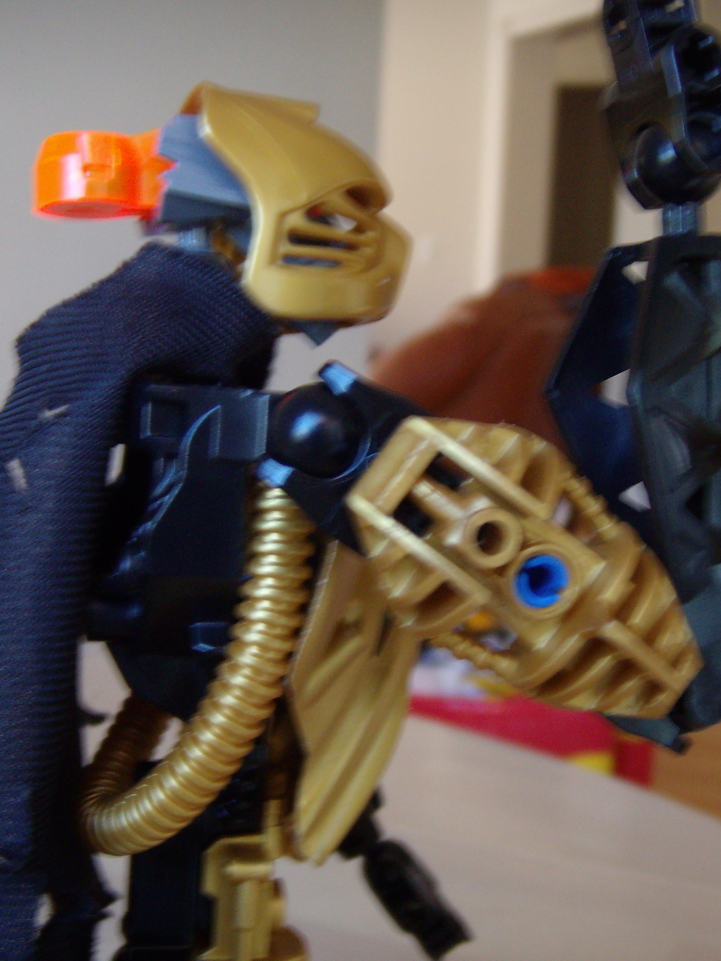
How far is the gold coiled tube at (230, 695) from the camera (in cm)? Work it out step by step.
Endpoints: (312, 525), (104, 852)
Physical size ≈ 4.7 cm
Size in the image = √((312 - 104)² + (852 - 525)²) = 388 px
Focal length ≈ 1410 px
Distance = focal length × physical size / size in the image = 1410 × 4.7 / 388 = 17.1 cm
